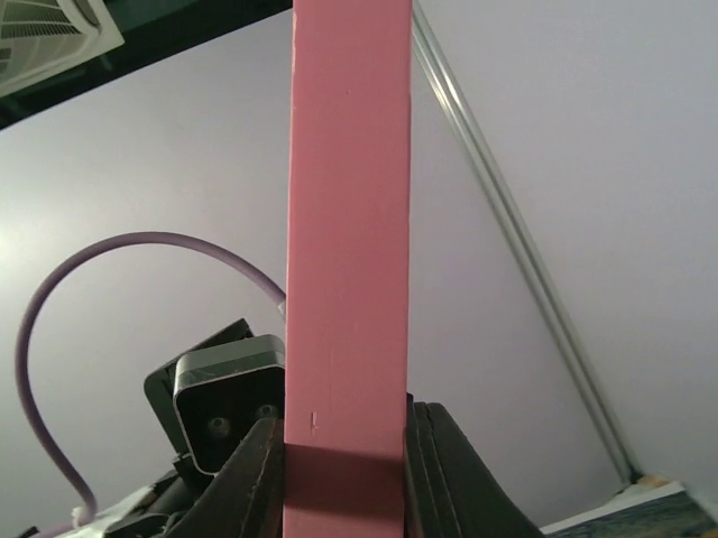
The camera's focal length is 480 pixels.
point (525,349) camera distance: 83.4 cm
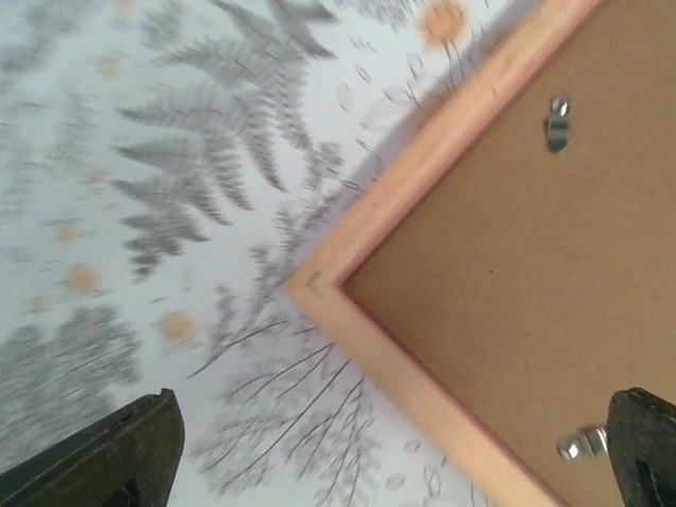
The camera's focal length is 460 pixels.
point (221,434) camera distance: 20.1 cm
